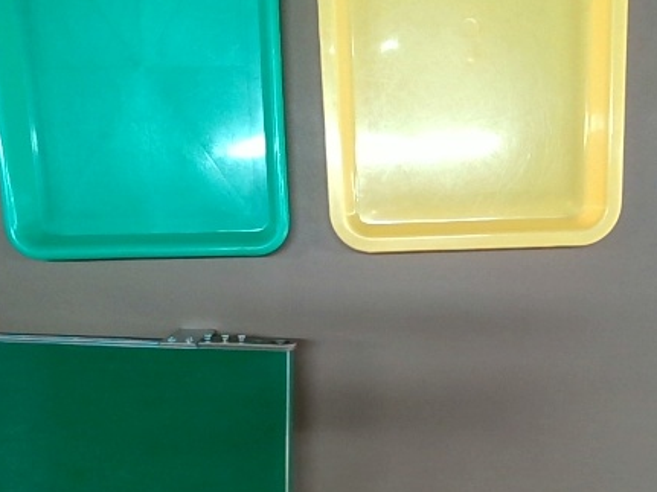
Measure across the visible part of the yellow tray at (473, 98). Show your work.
True span ≈ 26.6 cm
Edge pixels: (323, 102), (624, 102)
Span in pixels = 624 − 323 = 301 px
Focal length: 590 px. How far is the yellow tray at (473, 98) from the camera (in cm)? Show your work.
Distance from the camera = focal length × true span ÷ span in pixels = 590 × 26.6 ÷ 301 = 52.1 cm
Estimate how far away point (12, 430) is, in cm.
50.5
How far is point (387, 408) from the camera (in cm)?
58.5
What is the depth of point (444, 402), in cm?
58.6
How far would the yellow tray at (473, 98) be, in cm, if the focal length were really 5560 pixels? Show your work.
Distance from the camera = focal length × true span ÷ span in pixels = 5560 × 26.6 ÷ 301 = 491.3 cm
